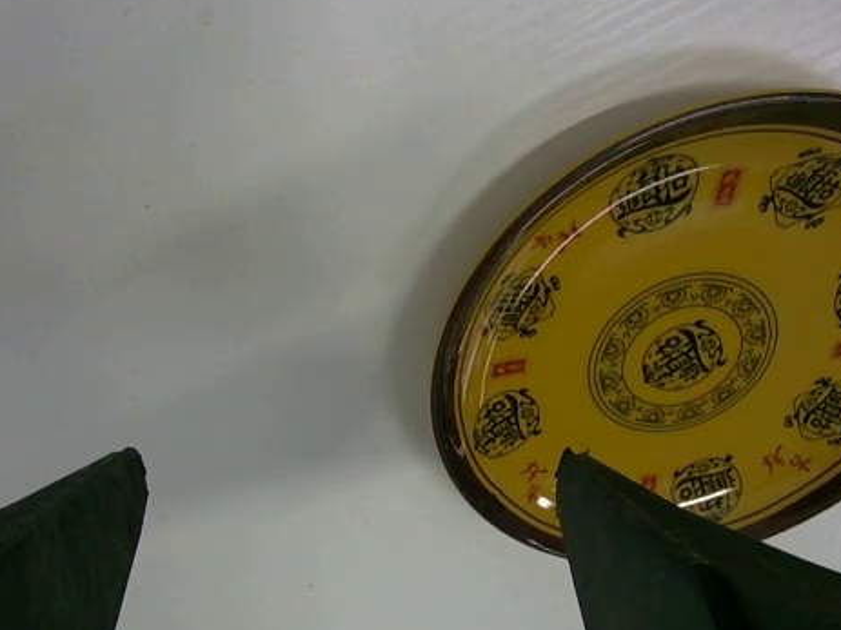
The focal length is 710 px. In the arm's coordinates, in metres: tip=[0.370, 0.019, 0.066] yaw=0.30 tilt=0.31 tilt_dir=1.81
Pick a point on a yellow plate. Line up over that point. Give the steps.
Yellow plate: pixel (714, 311)
Spot straight below the gripper: (351, 335)
Error right in the image ≈ 0.101 m
Error up in the image ≈ 0.006 m
Image right, in the arm's axes = (cos(yaw), sin(yaw)) = (cos(0.30), sin(0.30)) = (0.955, 0.296)
Image up, in the arm's axes = (-sin(yaw), cos(yaw)) = (-0.296, 0.955)
Move = error right · image right + error up · image up = 0.101 · (0.955, 0.296) + 0.006 · (-0.296, 0.955) = (0.095, 0.036) m
New position = tip + move = (0.370, 0.019) + (0.095, 0.036) = (0.465, 0.055) m
Length of the move = √(0.095² + 0.036²) = 0.102 m
Lined up before moving (within 0.02 m)? 0.102 ≥ 0.02, so no
